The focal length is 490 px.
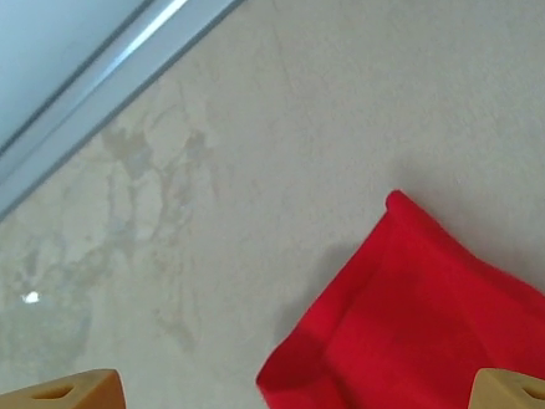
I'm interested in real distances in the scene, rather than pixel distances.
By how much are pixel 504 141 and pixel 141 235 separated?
209mm

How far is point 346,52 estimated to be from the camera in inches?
9.26

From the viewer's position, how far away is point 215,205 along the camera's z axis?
274 mm

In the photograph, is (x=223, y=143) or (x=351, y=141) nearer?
(x=351, y=141)

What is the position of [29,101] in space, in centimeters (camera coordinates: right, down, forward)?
(-20.3, -8.6, 41.8)

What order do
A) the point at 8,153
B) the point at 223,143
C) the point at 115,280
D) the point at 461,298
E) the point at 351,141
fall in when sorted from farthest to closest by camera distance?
the point at 8,153
the point at 115,280
the point at 223,143
the point at 351,141
the point at 461,298

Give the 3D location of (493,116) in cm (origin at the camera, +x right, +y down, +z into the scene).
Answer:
(9.2, -3.7, 20.1)

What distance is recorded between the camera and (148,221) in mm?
300

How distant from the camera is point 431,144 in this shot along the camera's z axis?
214 millimetres

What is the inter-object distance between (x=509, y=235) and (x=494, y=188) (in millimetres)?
20

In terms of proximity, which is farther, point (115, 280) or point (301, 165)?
point (115, 280)

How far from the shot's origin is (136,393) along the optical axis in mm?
304

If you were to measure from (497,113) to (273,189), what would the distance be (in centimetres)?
11.2

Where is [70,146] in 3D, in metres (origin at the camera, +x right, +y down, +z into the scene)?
(-0.137, -0.040, 0.339)

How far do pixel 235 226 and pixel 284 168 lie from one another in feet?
0.140

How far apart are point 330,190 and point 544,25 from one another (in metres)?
0.114

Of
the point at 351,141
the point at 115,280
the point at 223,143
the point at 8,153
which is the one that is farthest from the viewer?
the point at 8,153

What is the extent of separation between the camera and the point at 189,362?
0.282m

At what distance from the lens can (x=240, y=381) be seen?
0.866 ft

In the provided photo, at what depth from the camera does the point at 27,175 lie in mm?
363

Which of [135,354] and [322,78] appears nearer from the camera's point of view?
[322,78]

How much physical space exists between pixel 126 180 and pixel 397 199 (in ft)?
0.574

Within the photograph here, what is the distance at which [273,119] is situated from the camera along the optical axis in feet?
0.839
